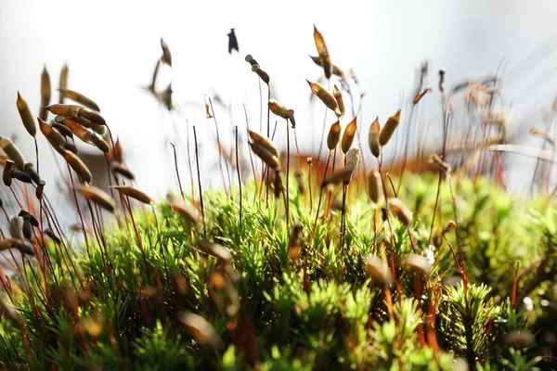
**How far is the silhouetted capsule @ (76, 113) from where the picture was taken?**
The silhouetted capsule @ (76, 113) sits about 7.2 cm away.

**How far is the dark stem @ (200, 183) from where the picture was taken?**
The dark stem @ (200, 183) sits about 7.5 cm away.

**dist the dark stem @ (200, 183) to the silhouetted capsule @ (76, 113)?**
Somewhere around 1.4 cm.

